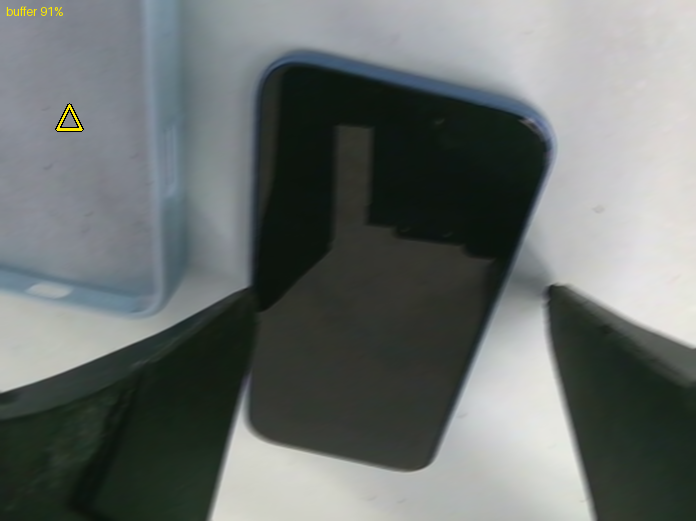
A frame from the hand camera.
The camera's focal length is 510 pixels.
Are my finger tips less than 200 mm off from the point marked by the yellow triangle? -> yes
